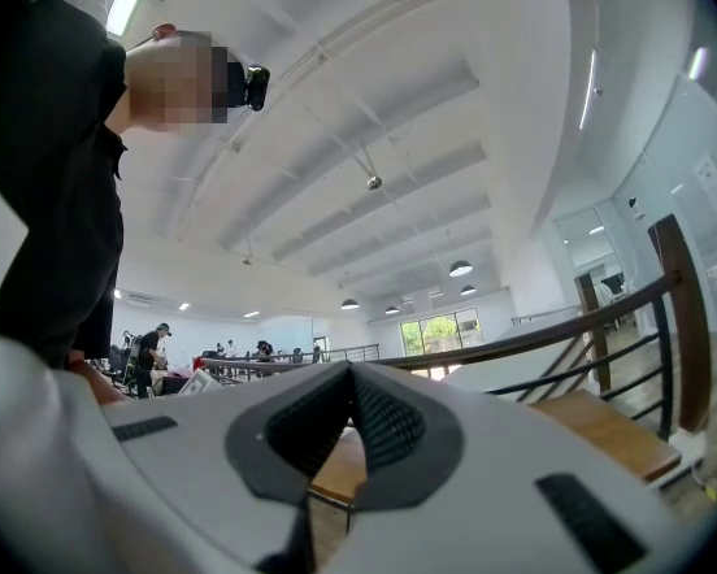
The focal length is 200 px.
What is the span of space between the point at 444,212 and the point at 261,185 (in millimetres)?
3793

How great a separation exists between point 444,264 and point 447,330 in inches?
84.49

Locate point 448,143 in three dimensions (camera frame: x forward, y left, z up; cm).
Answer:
(243.1, -139.2, 217.9)

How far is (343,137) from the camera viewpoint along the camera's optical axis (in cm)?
220.7

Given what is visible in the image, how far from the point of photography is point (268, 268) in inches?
200.27

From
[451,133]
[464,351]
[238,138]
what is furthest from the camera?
[451,133]

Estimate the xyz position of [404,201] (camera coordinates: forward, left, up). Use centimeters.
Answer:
(364.2, -91.5, 167.6)

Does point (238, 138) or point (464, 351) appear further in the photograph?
point (238, 138)

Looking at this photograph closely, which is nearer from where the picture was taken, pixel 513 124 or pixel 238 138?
pixel 513 124

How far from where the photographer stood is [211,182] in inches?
85.03

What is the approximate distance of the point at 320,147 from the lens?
2.322 metres

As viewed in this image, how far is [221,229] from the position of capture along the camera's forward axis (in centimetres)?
354.2

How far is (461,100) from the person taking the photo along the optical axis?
5.431 ft

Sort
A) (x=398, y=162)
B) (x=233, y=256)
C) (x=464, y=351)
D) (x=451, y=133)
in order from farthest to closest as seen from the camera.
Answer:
(x=233, y=256) → (x=398, y=162) → (x=451, y=133) → (x=464, y=351)

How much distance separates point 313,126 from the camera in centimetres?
200.0

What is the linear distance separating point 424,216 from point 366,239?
1534 mm

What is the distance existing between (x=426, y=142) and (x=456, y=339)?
18.548ft

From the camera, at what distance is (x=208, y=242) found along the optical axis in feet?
12.514

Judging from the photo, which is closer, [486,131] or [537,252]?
[486,131]

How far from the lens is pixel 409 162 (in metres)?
2.821

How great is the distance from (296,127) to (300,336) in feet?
17.053

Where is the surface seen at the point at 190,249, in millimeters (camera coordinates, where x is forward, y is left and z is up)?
(3589, 3751, 763)

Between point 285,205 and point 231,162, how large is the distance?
1096 mm
